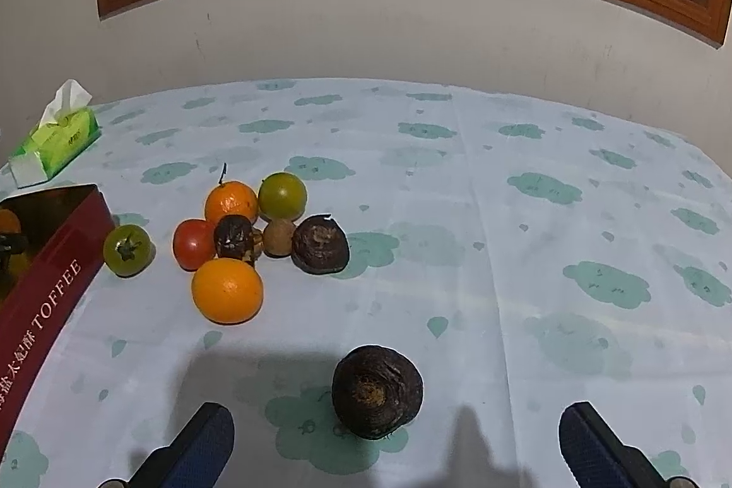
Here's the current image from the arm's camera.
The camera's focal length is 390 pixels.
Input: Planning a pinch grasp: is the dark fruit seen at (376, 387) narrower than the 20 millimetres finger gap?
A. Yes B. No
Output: B. No
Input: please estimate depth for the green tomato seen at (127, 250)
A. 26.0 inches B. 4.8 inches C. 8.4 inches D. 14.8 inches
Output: C. 8.4 inches
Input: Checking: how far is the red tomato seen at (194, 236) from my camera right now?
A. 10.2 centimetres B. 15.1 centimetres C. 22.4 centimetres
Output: C. 22.4 centimetres
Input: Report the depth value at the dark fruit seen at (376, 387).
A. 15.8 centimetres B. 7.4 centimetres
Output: A. 15.8 centimetres
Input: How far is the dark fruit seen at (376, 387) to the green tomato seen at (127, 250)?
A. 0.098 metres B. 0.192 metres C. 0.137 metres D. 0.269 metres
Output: B. 0.192 metres
